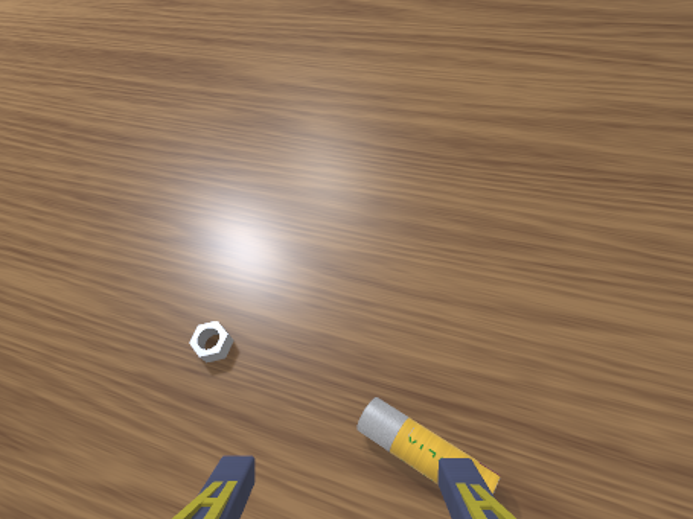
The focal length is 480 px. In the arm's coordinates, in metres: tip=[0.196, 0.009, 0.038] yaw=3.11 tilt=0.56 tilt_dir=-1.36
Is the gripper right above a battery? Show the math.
Battery: at (413, 442)
Where the gripper would land: (375, 494)
Error right in the picture ≈ 0.019 m
Error up in the picture ≈ 0.020 m
Picture right, in the arm's axes = (cos(yaw), sin(yaw)) = (cos(3.11), sin(3.11)) = (-1.000, 0.032)
Picture up, in the arm's axes = (-sin(yaw), cos(yaw)) = (-0.032, -1.000)
Move = error right · picture right + error up · picture up = 0.019 · (-1.000, 0.032) + 0.020 · (-0.032, -1.000) = (-0.020, -0.019) m
Target = tip + move = (0.196, 0.009) + (-0.020, -0.019) = (0.176, -0.010) m
Distance to move = √((-0.020)² + (-0.019)²) = 0.028 m
Lined up (within 0.02 m)? 0.028 ≥ 0.02, so no
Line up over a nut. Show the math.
Nut: at (204, 335)
Where the gripper would land: (375, 494)
Error right in the picture ≈ -0.096 m
Error up in the picture ≈ 0.082 m
Picture right, in the arm's axes = (cos(yaw), sin(yaw)) = (cos(3.11), sin(3.11)) = (-1.000, 0.032)
Picture up, in the arm's axes = (-sin(yaw), cos(yaw)) = (-0.032, -1.000)
Move = error right · picture right + error up · picture up = -0.096 · (-1.000, 0.032) + 0.082 · (-0.032, -1.000) = (0.093, -0.085) m
Target = tip + move = (0.196, 0.009) + (0.093, -0.085) = (0.289, -0.076) m
Distance to move = √(0.093² + (-0.085)²) = 0.126 m
Lined up before moving (within 0.02 m)? 0.126 ≥ 0.02, so no
